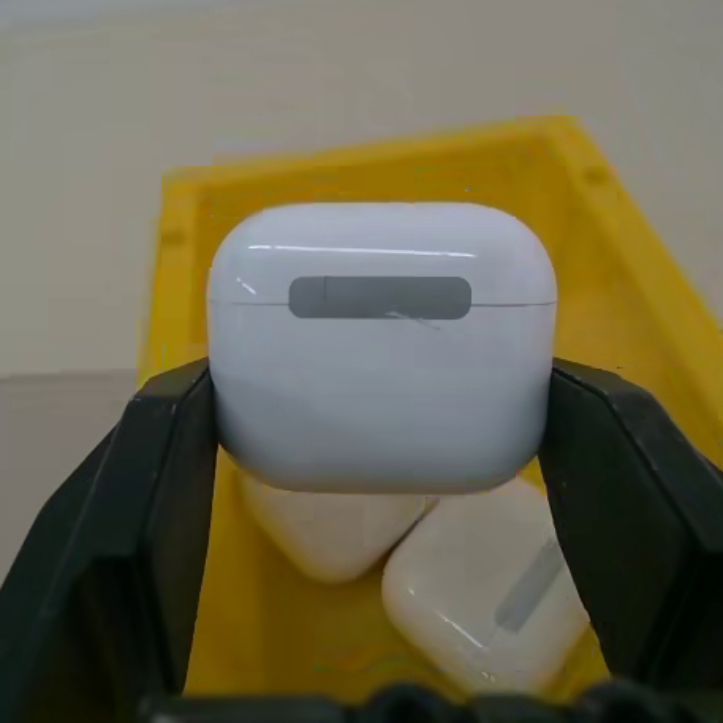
Hey, how wide's the white case? Measure in cm. Just the number.
4.8
Straight-line distance, the yellow bin to the white case? Measure in cm. Just the number.
8.1
Which of the yellow bin or the white case is the shorter distance from the camera?
white case
